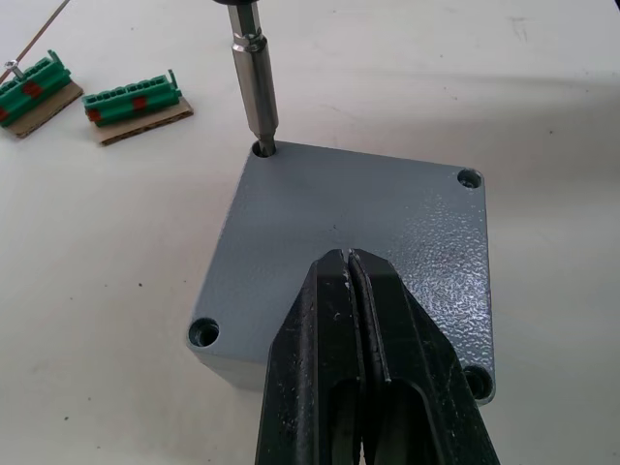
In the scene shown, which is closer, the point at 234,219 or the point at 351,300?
the point at 351,300

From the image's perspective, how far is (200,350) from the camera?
3.65 inches

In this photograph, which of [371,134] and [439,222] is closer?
[439,222]

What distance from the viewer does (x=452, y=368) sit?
61 millimetres

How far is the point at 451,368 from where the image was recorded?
61 mm

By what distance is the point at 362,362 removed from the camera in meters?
0.061

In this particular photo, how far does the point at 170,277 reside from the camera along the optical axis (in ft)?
0.542

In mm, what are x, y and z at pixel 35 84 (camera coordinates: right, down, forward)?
(-148, -79, 203)

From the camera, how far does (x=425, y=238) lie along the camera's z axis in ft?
0.360

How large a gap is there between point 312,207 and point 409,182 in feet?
0.106

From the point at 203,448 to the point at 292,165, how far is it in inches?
4.09

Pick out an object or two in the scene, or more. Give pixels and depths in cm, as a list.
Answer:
- lid (357, 236): 10.9 cm

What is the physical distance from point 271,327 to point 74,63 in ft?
0.783

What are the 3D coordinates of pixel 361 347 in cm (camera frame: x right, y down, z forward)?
(0.9, 2.0, 6.6)

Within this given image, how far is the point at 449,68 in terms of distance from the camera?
9.49 inches

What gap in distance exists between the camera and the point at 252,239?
11.0cm

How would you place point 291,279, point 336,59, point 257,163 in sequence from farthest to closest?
point 336,59, point 257,163, point 291,279

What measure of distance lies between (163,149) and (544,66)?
0.795 ft
